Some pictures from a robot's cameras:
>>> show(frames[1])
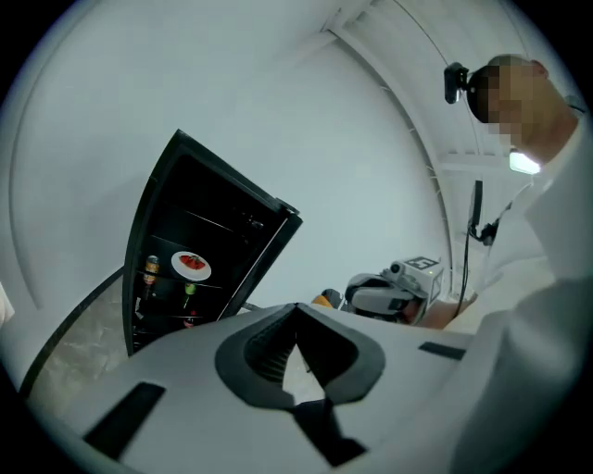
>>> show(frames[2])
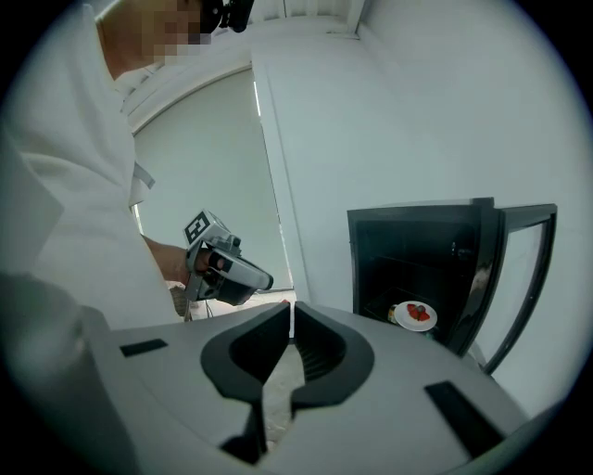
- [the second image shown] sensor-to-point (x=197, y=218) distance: 9.9 inches.
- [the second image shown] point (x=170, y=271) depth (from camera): 9.0 inches.
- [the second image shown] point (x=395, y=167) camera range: 29.3 inches.
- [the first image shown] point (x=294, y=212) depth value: 16.8 inches.
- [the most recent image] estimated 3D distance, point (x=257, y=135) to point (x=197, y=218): 36.4 inches.
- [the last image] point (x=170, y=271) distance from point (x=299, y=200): 29.1 inches.
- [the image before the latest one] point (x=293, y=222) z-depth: 17.1 inches.
